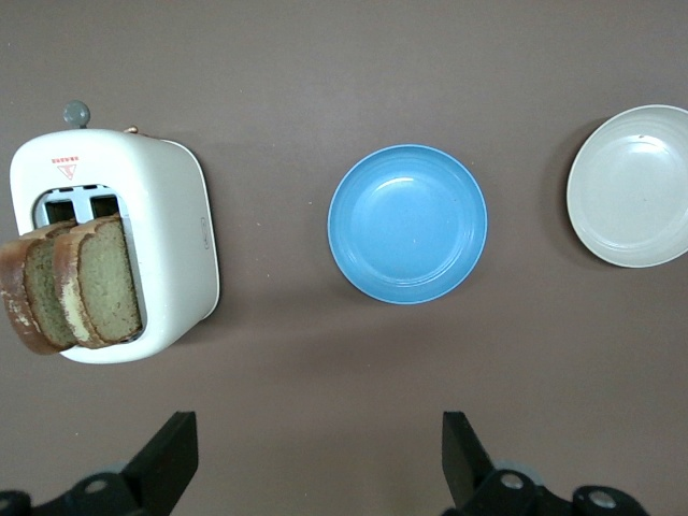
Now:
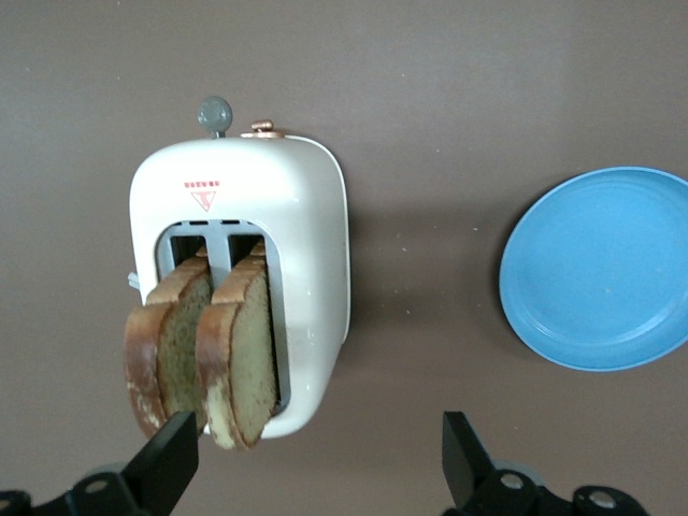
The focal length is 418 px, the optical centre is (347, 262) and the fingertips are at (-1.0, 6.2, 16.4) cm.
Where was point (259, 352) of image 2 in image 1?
[116, 280]
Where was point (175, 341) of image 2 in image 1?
[43, 266]
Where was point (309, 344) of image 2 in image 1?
[158, 277]
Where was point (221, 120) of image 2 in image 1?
[81, 117]
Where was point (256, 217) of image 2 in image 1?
[109, 182]
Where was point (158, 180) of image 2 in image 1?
[31, 157]
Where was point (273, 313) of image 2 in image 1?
[129, 254]
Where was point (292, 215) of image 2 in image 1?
[138, 180]
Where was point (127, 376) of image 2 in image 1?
[1, 286]
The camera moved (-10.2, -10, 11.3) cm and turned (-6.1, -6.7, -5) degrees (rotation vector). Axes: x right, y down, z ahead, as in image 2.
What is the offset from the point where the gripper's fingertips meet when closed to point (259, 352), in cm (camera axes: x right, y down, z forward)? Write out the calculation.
Match in image 1: (116, 280)
Lens distortion: small
With the camera's turn undone = (116, 280) rotated by (6.1, 6.7, 5) degrees = (177, 219)
Parallax in y = 219 - 352 = -133 px
Pixels from centre = 219 - 262 = -43 px
Depth = (focal length × move down - pixels from centre × move ahead) / parallax = (418 × (-10) - (-43) × 11.3) / (-133) = (-4180 - (-485.9)) / (-133) = -3694.1 / (-133) = 27.8 cm
Right of the camera = (x - centre x) × depth / focal length = (259 - 347) × 27.8 / 418 = -5.9 cm
Down from the camera = (y - centre y) × depth / focal length = (352 - 262) × 27.8 / 418 = 6.0 cm
Offset = (right, down, depth) - fingertips = (-5.9, 6.0, 27.8) - (-1.0, 6.2, 16.4) = (-4.9, -0.2, 11.4) cm
Is that point where the fingertips would close? no
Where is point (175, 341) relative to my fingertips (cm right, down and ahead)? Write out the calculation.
Match in image 1: (43, 266)
Lens distortion: small
With the camera's turn undone = (43, 266) rotated by (6.1, 6.7, 5) degrees = (113, 200)
Parallax in y = 200 - 341 = -141 px
Pixels from centre = 200 - 262 = -62 px
Depth = (focal length × move down - pixels from centre × move ahead) / parallax = (418 × (-10) - (-62) × 11.3) / (-141) = (-4180 - (-700.6)) / (-141) = -3479.4 / (-141) = 24.7 cm
Right of the camera = (x - centre x) × depth / focal length = (175 - 347) × 24.7 / 418 = -10.2 cm
Down from the camera = (y - centre y) × depth / focal length = (341 - 262) × 24.7 / 418 = 4.7 cm
Offset = (right, down, depth) - fingertips = (-10.2, 4.7, 24.7) - (-1.0, 6.2, 16.4) = (-9.2, -1.5, 8.3) cm
Is that point where the fingertips would close? no
